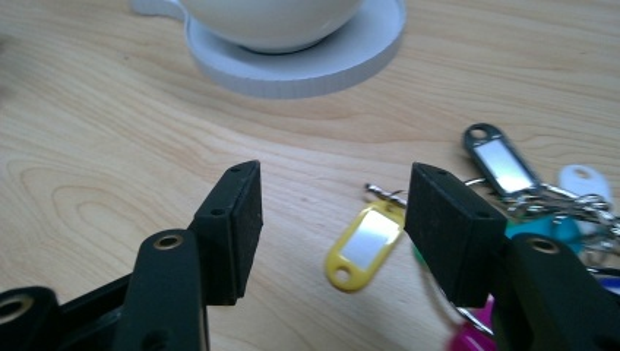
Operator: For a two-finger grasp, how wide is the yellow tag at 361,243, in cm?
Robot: 2.2 cm
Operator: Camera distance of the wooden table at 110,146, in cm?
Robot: 19.4 cm
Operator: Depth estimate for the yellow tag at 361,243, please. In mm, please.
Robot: 148 mm
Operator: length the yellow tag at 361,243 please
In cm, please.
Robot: 5.1 cm
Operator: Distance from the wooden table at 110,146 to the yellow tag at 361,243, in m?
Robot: 0.161 m
